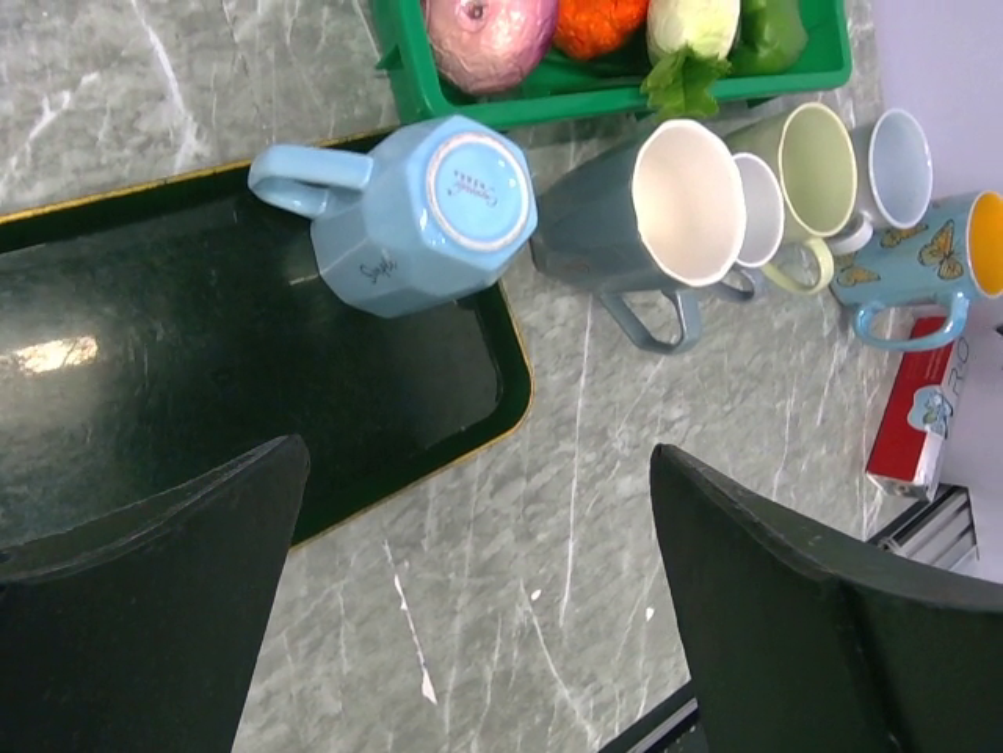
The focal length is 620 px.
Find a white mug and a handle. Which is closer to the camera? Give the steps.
White mug: pixel (889, 145), depth: about 46.0 cm
Handle: pixel (293, 179), depth: about 26.6 cm
Compare the depths: 26.6 < 46.0
Closer to the camera: handle
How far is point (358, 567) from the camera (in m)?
0.343
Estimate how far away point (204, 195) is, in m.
0.294
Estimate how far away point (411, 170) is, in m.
0.234
